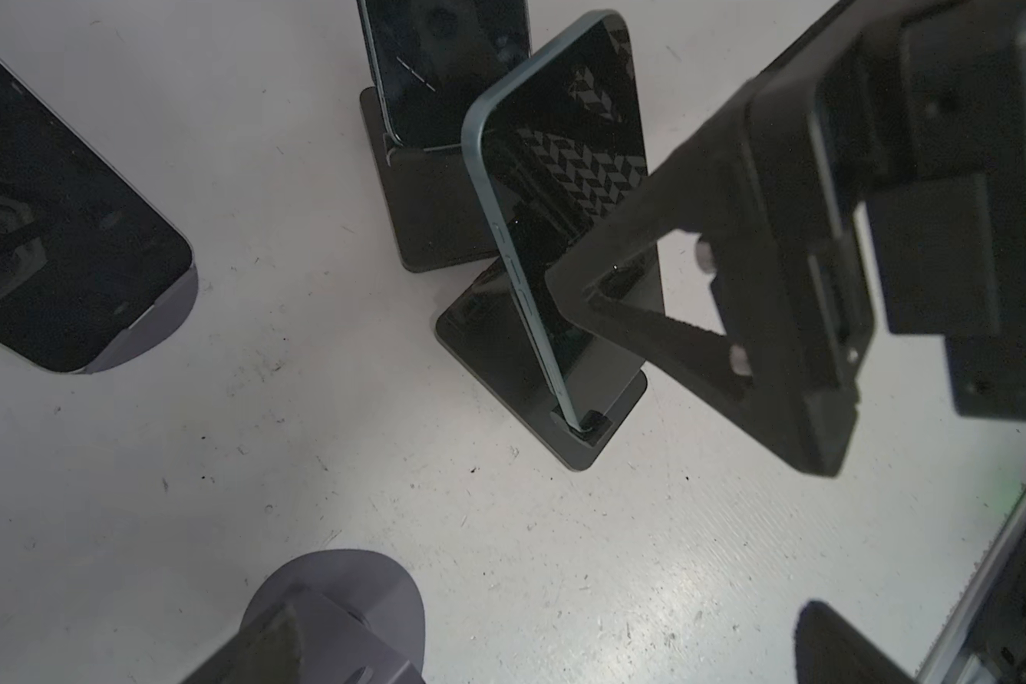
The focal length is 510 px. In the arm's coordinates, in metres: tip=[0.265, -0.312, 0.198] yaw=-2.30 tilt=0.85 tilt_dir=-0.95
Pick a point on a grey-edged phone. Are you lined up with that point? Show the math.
Grey-edged phone: at (39, 235)
Going straight down, the gripper lands at: (444, 560)
Error right in the image ≈ -0.166 m
Error up in the image ≈ 0.114 m
Image right, in the arm's axes = (cos(yaw), sin(yaw)) = (cos(-2.30), sin(-2.30)) = (-0.666, -0.746)
Image up, in the arm's axes = (-sin(yaw), cos(yaw)) = (0.746, -0.666)
Move = error right * image right + error up * image up = -0.166 * (-0.666, -0.746) + 0.114 * (0.746, -0.666) = (0.196, 0.048) m
Target = tip + move = (0.265, -0.312) + (0.196, 0.048) = (0.461, -0.264) m
Length of the move = sqrt(0.196^2 + 0.048^2) = 0.202 m
Lined up (within 0.02 m)? 0.202 >= 0.02, so no
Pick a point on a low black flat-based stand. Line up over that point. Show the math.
Low black flat-based stand: at (479, 327)
Going straight down, the gripper lands at: (444, 560)
Error right in the image ≈ 0.014 m
Error up in the image ≈ 0.115 m
Image right, in the arm's axes = (cos(yaw), sin(yaw)) = (cos(-2.30), sin(-2.30)) = (-0.666, -0.746)
Image up, in the arm's axes = (-sin(yaw), cos(yaw)) = (0.746, -0.666)
Move = error right * image right + error up * image up = 0.014 * (-0.666, -0.746) + 0.115 * (0.746, -0.666) = (0.076, -0.087) m
Target = tip + move = (0.265, -0.312) + (0.076, -0.087) = (0.341, -0.399) m
Length of the move = sqrt(0.076^2 + (-0.087)^2) = 0.116 m
Lined up already (within 0.02 m)? 0.116 >= 0.02, so no
